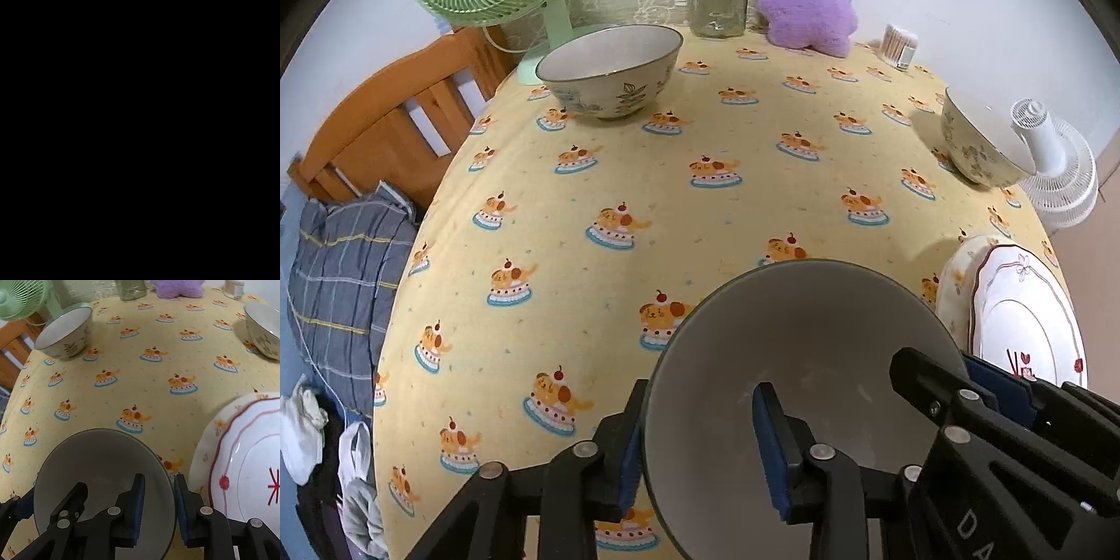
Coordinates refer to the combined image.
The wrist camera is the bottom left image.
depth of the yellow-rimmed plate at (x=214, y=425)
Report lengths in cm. 14.1 cm.
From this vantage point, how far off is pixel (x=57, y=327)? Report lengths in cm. 28.0 cm.
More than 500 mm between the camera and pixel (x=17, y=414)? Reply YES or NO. NO.
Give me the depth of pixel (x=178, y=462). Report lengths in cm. 17.2 cm.
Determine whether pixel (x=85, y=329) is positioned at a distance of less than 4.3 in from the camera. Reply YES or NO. NO.
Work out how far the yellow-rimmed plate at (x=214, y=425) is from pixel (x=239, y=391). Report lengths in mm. 94 mm.
